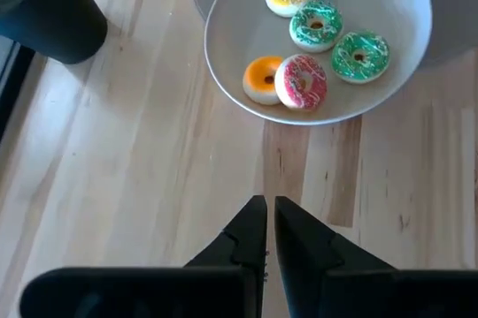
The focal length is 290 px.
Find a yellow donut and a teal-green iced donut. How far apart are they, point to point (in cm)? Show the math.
Yellow donut: pixel (258, 87), depth ≈ 24.9 cm
Teal-green iced donut: pixel (361, 51), depth ≈ 24.8 cm
Offset in the image plane ≈ 9.5 cm
Depth offset = 24.9 - 24.8 = 0.1 cm
Total distance = √(offset in the image plane² + depth offset²) = √(9.5² + 0.1²) = 9.5 cm
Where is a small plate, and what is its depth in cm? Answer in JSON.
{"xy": [247, 34], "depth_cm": 29.3}
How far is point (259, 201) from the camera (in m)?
0.098
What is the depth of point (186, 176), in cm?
27.7
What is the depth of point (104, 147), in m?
0.306
